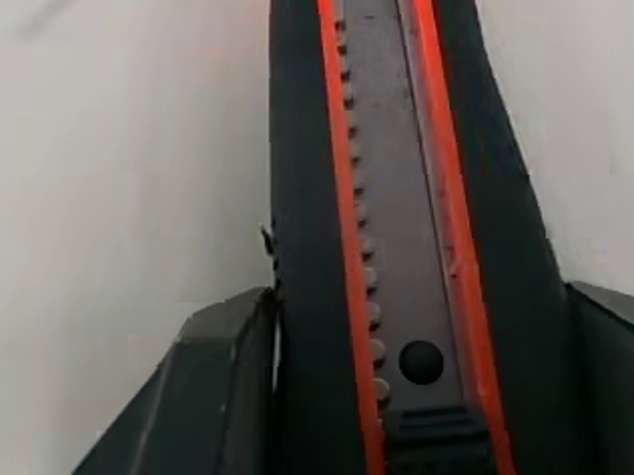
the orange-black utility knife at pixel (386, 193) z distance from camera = 10 centimetres
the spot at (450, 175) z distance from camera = 10 centimetres
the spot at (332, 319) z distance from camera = 9 centimetres
